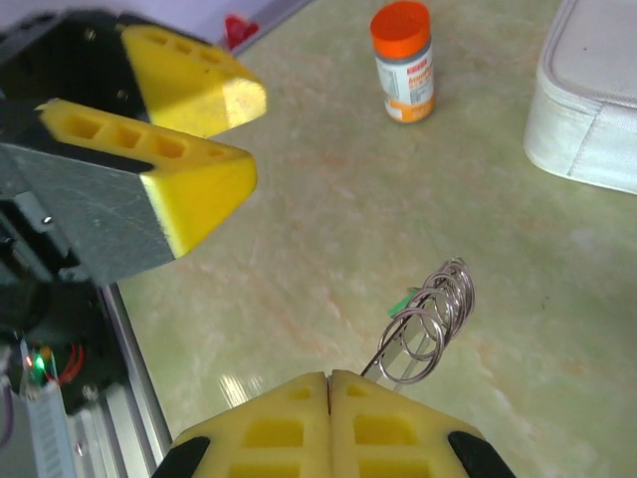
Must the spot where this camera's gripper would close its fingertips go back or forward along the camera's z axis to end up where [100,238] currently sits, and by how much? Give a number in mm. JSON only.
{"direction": "forward", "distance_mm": 26}

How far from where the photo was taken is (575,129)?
0.967 feet

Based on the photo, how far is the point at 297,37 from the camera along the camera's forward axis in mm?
534

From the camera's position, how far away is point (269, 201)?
432mm

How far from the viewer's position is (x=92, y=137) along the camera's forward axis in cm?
11.3

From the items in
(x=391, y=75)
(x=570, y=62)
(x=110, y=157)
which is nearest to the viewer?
(x=110, y=157)

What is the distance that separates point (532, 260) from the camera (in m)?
0.326

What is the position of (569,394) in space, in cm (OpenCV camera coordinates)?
(18.2, 11.3, 28.0)

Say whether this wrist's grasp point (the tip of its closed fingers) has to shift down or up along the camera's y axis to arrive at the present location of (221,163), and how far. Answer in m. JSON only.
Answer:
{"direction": "up", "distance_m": 0.060}

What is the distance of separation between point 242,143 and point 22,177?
1.288 ft

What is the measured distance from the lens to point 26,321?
1.120 ft

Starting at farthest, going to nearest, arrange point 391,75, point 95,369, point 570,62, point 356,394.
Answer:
1. point 95,369
2. point 391,75
3. point 570,62
4. point 356,394

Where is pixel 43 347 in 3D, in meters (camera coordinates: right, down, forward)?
(-0.312, 0.120, 0.430)

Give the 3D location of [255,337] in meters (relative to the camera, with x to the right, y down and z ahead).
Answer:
(-0.063, 0.093, 0.371)

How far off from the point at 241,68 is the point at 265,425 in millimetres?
153

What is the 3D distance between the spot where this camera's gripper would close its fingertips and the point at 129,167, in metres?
0.079

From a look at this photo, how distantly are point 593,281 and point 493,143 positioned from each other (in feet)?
0.510

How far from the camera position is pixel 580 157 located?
0.313 meters

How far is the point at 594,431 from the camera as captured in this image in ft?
0.879

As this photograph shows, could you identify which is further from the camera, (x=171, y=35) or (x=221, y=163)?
(x=171, y=35)

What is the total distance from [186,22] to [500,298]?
0.572m

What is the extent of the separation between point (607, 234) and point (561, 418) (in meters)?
0.153

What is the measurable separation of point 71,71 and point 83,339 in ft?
1.130

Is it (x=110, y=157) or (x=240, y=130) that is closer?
(x=110, y=157)

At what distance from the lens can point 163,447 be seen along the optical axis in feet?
1.166

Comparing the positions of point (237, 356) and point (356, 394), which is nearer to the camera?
point (356, 394)

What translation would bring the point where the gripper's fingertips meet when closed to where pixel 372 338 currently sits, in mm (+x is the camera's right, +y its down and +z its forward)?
(43, 49, 246)
